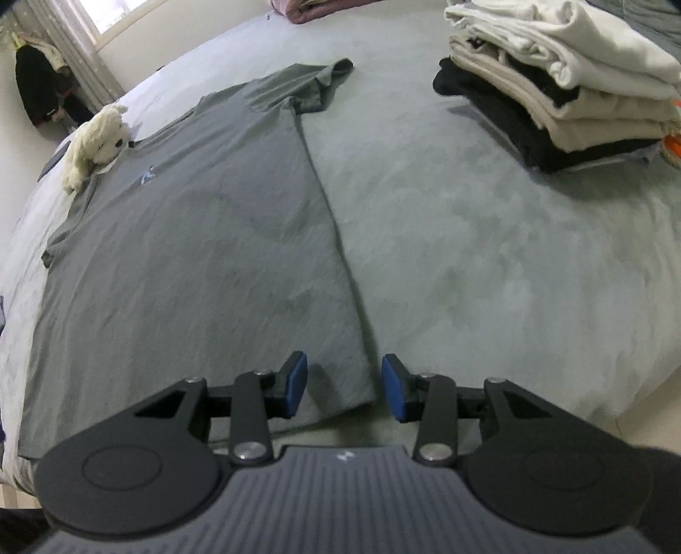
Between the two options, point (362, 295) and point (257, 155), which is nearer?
point (362, 295)

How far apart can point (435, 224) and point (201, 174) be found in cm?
27.9

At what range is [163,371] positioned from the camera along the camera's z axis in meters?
0.206

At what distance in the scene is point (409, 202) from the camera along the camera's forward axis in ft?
0.736

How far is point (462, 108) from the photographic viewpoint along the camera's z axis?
10.59 inches

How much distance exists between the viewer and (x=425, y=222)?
0.695 ft

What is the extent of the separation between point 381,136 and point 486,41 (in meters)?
0.137

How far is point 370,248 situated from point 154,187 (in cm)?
33.4

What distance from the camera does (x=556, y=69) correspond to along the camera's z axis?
119 mm

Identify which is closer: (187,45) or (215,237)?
(215,237)

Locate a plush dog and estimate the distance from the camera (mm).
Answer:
[99, 143], 496 mm

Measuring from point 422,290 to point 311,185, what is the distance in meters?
0.139

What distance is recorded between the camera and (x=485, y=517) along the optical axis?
38 mm

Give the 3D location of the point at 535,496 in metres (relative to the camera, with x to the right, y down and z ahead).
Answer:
(0.035, 0.038, 0.039)

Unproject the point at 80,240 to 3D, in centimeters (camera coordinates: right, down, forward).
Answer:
(-43.4, -7.4, 38.5)

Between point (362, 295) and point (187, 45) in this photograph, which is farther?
point (187, 45)

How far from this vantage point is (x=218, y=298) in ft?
0.745

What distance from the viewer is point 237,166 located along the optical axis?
315mm
